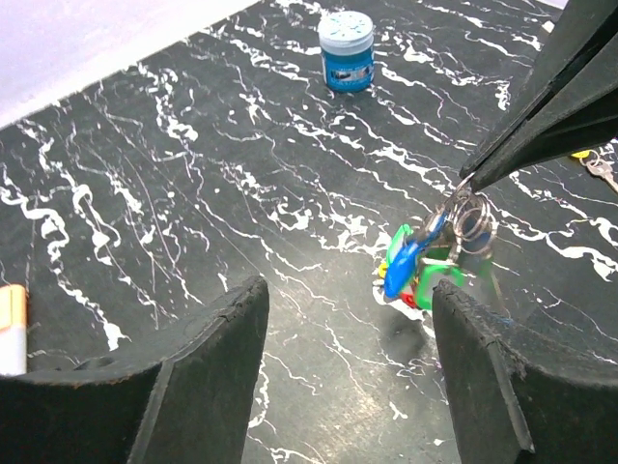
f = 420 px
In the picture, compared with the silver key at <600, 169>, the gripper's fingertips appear lower.
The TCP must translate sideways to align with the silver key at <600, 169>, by 25.8 cm right.
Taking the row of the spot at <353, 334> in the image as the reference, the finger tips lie above it.
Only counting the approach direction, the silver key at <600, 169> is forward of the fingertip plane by 24.8 cm.
